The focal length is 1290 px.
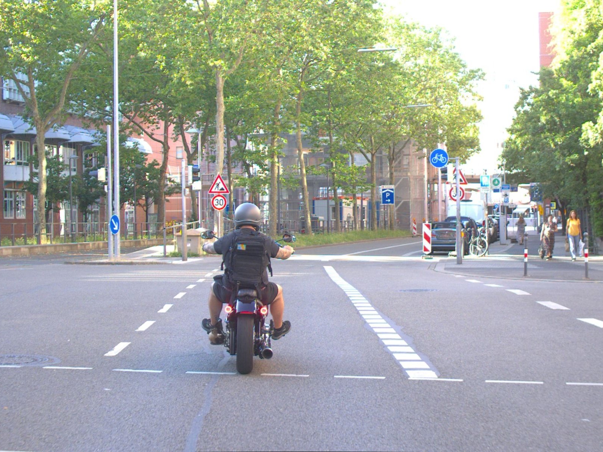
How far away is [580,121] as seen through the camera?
4005 centimetres

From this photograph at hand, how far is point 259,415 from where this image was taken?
9760mm

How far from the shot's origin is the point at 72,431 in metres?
9.10

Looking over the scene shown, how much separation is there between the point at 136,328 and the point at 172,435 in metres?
7.99

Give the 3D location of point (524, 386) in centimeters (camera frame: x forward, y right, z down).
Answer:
(1138, 196, 141)

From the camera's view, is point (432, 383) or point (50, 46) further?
point (50, 46)

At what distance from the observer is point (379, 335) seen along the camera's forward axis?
15.7 m

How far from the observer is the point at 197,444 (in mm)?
8551

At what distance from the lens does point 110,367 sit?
12563 millimetres

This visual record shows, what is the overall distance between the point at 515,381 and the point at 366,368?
151 centimetres

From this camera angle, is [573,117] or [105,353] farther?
[573,117]

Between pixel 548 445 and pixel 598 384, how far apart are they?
10.6 feet

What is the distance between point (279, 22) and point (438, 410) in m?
40.2

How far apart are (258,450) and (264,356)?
11.5 feet

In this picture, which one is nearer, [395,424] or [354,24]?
[395,424]

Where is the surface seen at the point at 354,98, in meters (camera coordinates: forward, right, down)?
(73.06, 2.97, -7.20)

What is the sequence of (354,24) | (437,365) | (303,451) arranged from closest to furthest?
(303,451) < (437,365) < (354,24)

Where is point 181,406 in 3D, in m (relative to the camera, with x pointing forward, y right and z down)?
(10.12, -0.94, 1.41)

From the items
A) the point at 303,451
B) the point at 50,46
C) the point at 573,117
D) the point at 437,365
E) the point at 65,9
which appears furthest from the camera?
the point at 50,46

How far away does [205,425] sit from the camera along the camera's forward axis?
9308 millimetres

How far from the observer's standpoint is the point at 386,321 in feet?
57.8

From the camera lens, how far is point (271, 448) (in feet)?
27.5

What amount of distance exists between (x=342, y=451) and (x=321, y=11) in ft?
167
